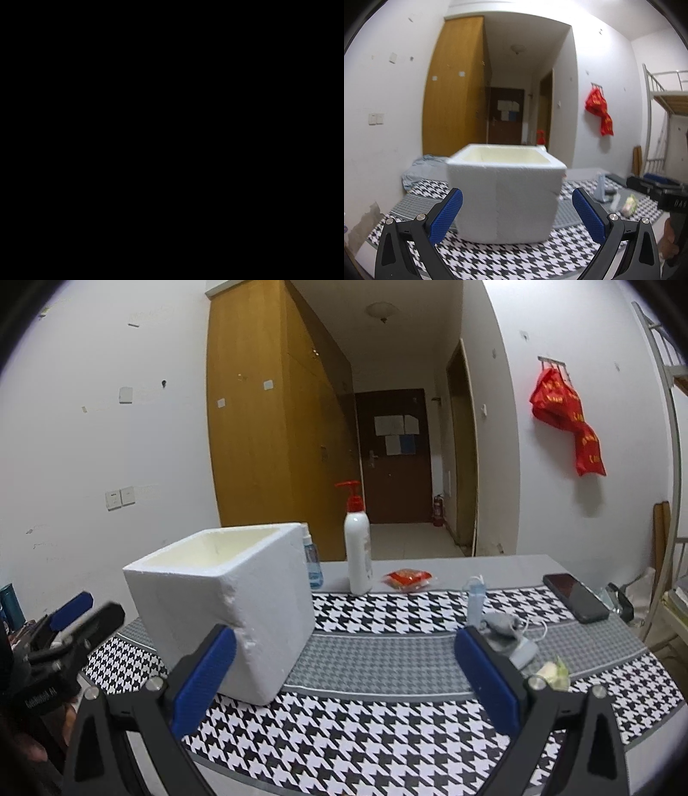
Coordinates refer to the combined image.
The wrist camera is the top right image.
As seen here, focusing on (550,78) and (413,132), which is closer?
(413,132)

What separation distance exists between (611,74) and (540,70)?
1.84 m

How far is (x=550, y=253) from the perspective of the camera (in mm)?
184

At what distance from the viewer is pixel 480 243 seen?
202 mm

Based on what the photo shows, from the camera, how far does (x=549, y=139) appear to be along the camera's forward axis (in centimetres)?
231.0

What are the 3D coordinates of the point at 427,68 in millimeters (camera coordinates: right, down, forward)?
(-1114, -1012, 1133)

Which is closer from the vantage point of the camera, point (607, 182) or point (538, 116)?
point (607, 182)

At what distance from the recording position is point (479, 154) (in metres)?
0.32

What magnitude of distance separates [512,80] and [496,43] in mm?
1765

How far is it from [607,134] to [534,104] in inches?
90.51

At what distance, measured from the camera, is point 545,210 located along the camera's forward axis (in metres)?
0.20

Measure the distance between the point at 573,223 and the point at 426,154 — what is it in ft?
5.51

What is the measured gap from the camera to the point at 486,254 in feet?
0.59

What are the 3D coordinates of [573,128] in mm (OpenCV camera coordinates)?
(695, -261, 1508)

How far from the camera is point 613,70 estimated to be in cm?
133.9

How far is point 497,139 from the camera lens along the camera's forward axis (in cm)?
400.0
